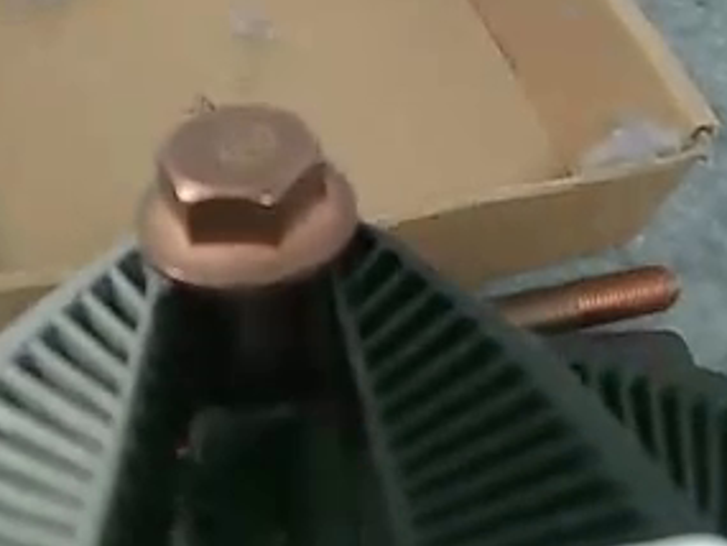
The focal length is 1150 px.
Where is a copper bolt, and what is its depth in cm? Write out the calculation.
Position in the image: (246, 210)
Opposite edges: (146, 197), (353, 197)
Size in the image = 353 - 146 = 207 px
Physical size ≈ 2.0 cm
Distance from the camera = focal length * physical size / size in the image = 1150 * 2.0 / 207 = 11.1 cm
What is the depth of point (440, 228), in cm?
20.0
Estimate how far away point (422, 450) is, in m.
0.090
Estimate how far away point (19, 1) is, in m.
0.255
